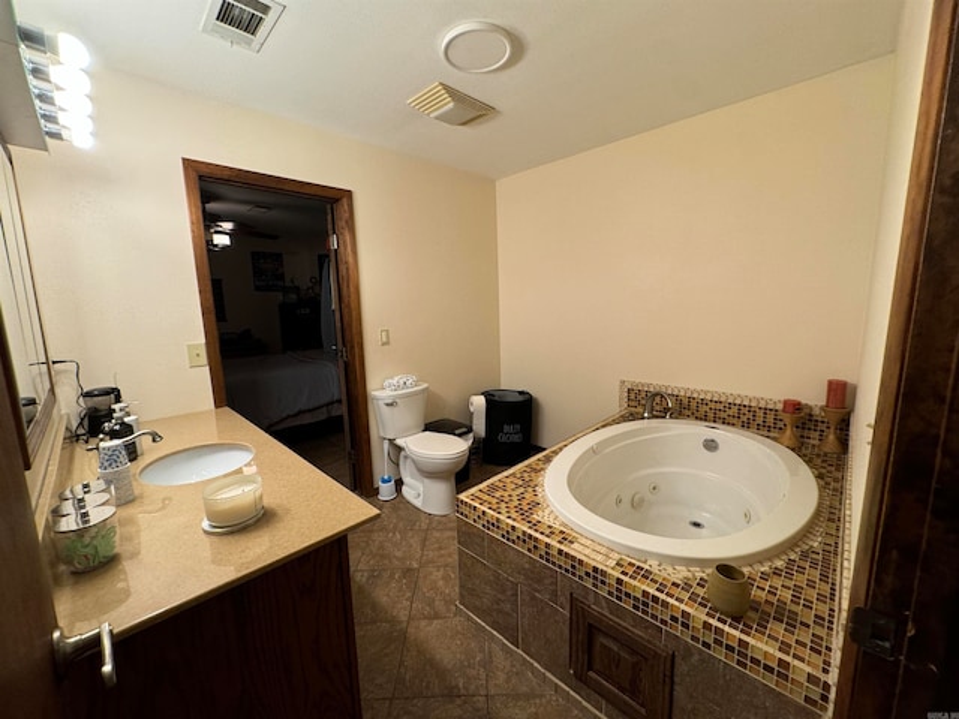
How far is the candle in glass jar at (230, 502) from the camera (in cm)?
94.9
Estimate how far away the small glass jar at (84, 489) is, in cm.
93.1
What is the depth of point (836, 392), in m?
1.906
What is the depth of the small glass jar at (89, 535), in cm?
78.8
